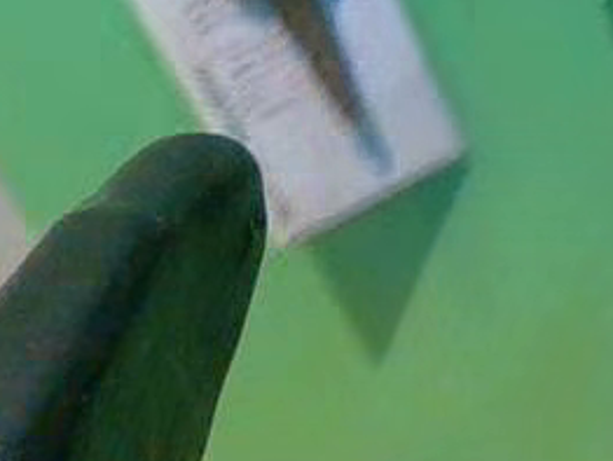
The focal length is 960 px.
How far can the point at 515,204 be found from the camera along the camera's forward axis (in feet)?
0.750

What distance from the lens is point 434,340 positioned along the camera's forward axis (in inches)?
10.19

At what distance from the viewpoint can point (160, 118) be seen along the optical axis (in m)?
0.222

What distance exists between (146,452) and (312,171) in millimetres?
145

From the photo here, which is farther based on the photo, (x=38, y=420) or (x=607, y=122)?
(x=607, y=122)

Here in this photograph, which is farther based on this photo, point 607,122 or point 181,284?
point 607,122

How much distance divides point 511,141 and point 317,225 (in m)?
0.050

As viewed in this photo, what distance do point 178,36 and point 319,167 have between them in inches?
1.72

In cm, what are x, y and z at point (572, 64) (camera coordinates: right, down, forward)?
(5.9, -3.6, 20.4)

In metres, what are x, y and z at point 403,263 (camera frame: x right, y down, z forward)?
(0.025, 0.009, 0.242)

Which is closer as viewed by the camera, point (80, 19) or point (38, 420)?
point (38, 420)

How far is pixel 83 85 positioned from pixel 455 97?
0.083m

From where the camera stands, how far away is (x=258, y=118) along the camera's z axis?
208mm

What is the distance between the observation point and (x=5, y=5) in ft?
0.693

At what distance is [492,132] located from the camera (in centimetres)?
21.7

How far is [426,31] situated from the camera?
20.2 centimetres

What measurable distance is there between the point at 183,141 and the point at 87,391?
3.5cm

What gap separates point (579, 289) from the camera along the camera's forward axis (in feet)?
0.797

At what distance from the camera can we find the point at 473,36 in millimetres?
202

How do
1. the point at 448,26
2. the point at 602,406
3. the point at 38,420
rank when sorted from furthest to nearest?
the point at 602,406 > the point at 448,26 > the point at 38,420

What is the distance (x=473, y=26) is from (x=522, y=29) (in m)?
0.011

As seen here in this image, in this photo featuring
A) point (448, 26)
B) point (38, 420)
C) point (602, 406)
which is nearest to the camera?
point (38, 420)

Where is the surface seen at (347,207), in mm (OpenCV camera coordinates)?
(10, -5, 227)
